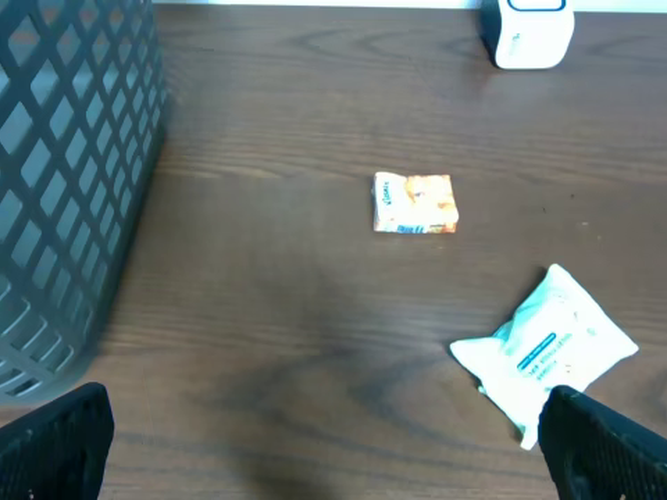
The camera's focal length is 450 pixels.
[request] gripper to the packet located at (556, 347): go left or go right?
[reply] Right.
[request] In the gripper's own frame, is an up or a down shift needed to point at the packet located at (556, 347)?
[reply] Down.
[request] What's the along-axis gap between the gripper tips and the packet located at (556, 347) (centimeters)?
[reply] 19.3 centimetres.
